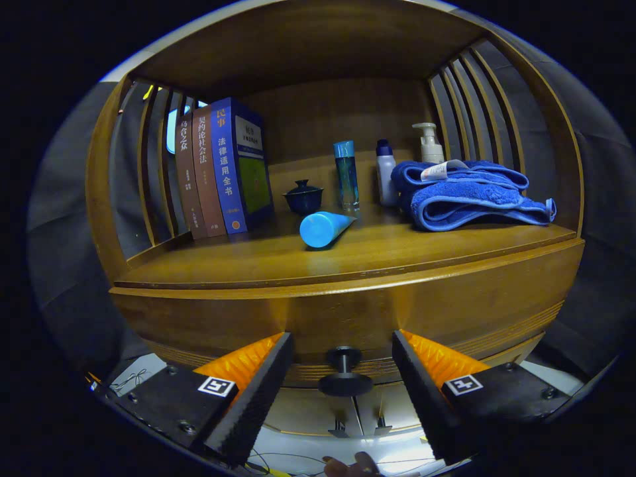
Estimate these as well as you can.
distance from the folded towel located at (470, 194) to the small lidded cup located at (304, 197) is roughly 27 cm
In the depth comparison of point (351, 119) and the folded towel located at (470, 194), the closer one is the folded towel located at (470, 194).
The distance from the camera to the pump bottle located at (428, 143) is 34 cm.
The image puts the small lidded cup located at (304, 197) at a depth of 37 cm.
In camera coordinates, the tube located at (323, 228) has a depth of 19 cm.
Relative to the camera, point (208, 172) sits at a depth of 31 cm.
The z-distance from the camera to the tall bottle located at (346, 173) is 37 cm.
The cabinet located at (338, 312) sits 12 cm from the camera.
